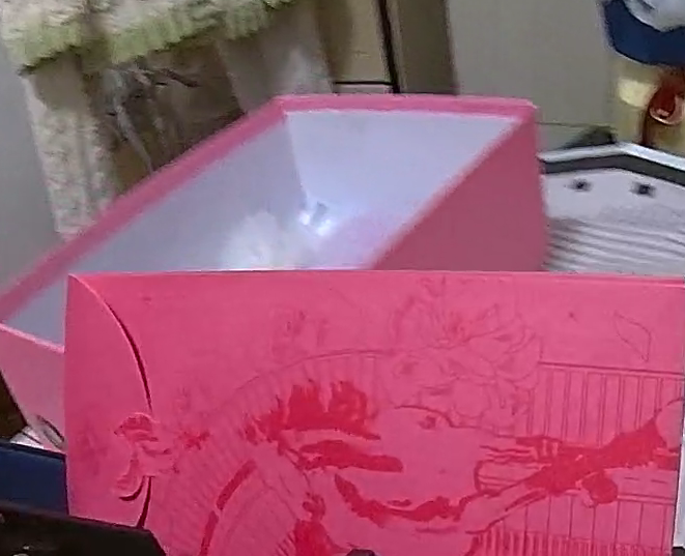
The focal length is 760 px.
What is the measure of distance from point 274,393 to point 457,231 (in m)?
0.238

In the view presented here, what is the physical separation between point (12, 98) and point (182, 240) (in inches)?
54.53

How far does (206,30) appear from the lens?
1225 millimetres

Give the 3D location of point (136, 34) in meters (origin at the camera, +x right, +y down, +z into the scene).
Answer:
(-0.326, -0.375, 1.121)

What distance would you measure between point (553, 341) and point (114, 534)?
0.109 m

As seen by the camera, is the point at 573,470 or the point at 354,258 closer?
the point at 573,470

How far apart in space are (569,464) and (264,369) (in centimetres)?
7.0

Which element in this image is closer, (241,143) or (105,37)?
(241,143)

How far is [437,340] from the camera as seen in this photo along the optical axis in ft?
0.476

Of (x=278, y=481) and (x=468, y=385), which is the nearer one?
(x=468, y=385)

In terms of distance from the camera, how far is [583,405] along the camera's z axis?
0.422 feet

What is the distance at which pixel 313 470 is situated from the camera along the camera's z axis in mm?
160

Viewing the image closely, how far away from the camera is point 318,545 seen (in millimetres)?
158

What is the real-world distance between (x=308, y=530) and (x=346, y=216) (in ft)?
1.458

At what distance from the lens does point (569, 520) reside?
12.9 cm

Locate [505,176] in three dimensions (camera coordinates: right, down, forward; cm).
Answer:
(9.0, -5.8, 42.9)

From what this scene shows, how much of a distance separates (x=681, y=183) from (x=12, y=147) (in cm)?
153.3

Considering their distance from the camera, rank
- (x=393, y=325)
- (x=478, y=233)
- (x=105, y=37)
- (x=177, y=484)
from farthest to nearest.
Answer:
(x=105, y=37)
(x=478, y=233)
(x=177, y=484)
(x=393, y=325)

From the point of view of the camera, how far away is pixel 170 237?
0.501 m

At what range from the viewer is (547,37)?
1109 mm

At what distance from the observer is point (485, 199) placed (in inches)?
16.20

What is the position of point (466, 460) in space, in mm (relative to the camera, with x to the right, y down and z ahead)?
(23, 34, 140)

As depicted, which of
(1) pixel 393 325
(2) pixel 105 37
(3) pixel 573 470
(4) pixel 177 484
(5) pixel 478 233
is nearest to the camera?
(3) pixel 573 470
